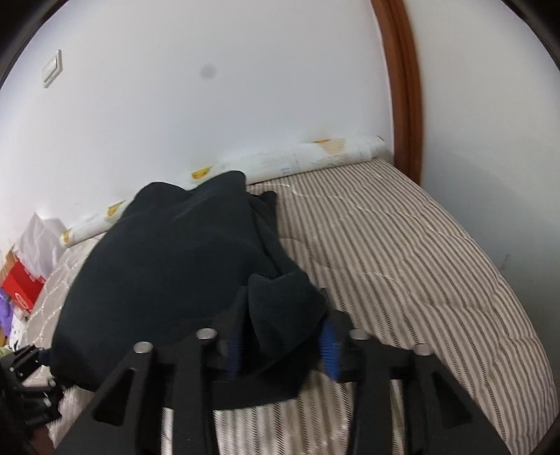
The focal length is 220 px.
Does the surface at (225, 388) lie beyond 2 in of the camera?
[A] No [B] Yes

B

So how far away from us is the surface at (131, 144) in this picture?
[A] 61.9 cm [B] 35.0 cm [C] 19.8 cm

B

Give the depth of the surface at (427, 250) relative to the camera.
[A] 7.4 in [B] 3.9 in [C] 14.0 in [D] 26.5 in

A

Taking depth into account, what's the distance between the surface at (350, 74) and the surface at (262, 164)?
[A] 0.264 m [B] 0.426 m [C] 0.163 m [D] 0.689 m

A

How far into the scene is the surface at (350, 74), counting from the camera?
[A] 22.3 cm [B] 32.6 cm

B

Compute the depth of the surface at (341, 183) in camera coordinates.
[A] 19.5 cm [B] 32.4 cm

B

